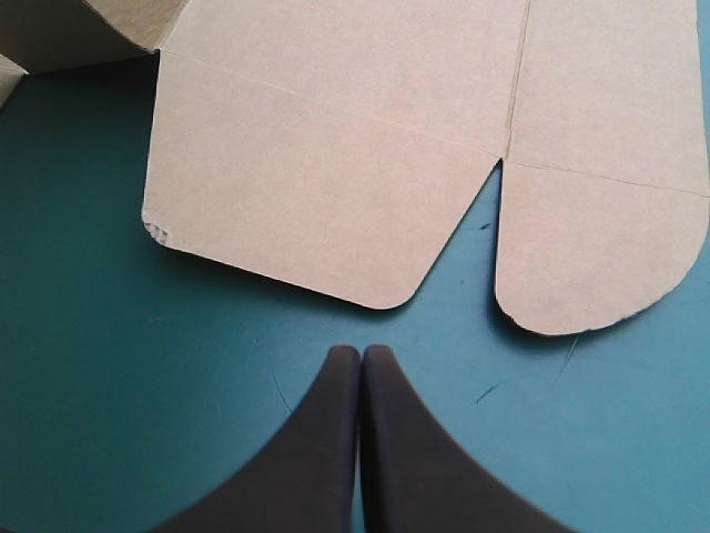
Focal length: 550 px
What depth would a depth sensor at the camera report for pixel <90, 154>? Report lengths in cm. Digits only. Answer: 28.7
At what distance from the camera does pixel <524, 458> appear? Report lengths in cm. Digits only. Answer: 21.5
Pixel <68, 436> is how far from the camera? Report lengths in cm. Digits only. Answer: 22.1
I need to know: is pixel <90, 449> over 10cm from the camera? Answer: Yes
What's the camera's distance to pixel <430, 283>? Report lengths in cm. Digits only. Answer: 25.0
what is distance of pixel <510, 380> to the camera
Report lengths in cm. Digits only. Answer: 22.9
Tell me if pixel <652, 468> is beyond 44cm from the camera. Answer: No
